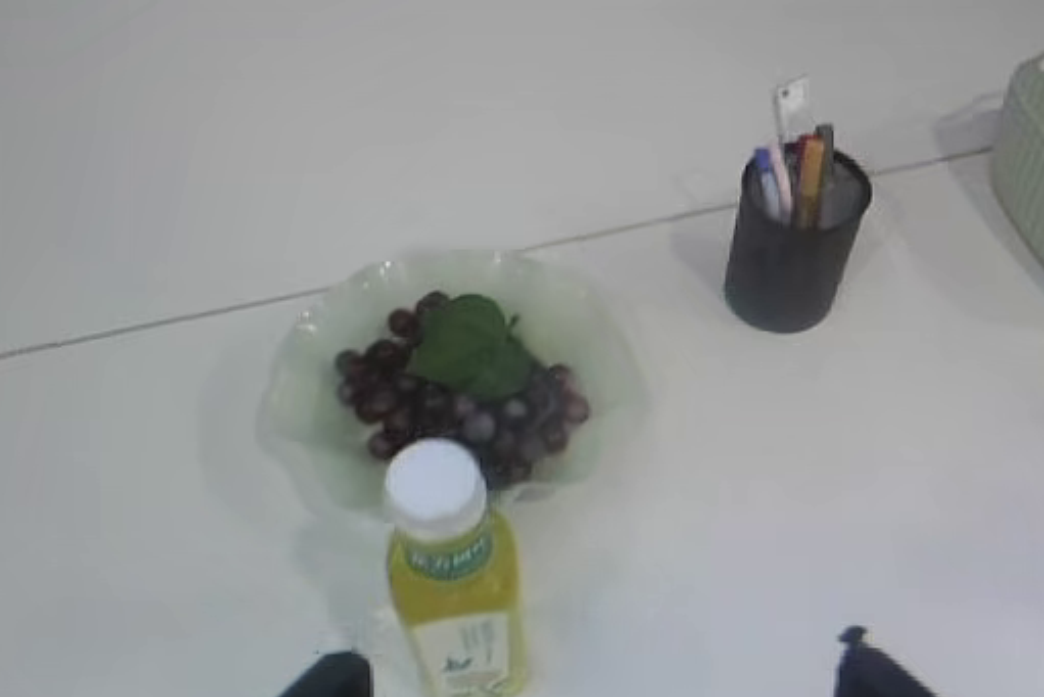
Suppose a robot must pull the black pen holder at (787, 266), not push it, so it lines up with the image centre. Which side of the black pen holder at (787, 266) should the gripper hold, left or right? left
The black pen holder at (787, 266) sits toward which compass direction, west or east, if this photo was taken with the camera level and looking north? east
